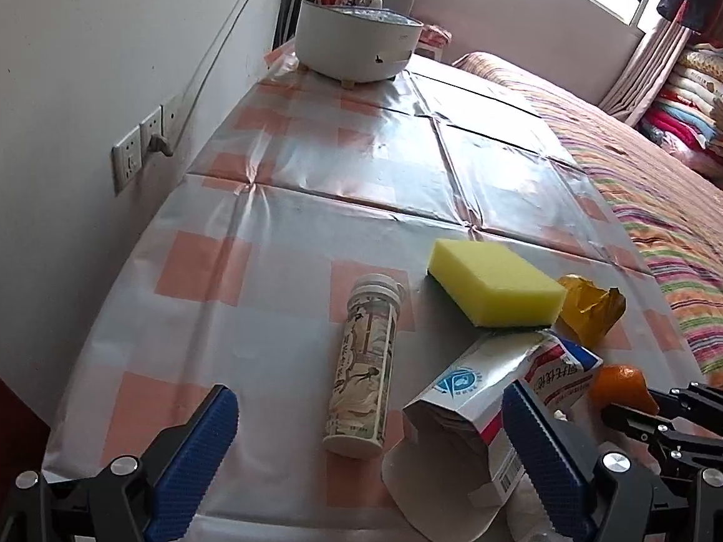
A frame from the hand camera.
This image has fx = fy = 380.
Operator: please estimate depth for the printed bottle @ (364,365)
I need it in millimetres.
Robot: About 185 mm from the camera.
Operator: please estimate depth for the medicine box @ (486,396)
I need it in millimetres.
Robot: About 163 mm from the camera.
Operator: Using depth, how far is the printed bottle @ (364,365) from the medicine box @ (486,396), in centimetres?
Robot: That's roughly 6.1 cm.
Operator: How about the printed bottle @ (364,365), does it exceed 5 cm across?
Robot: no
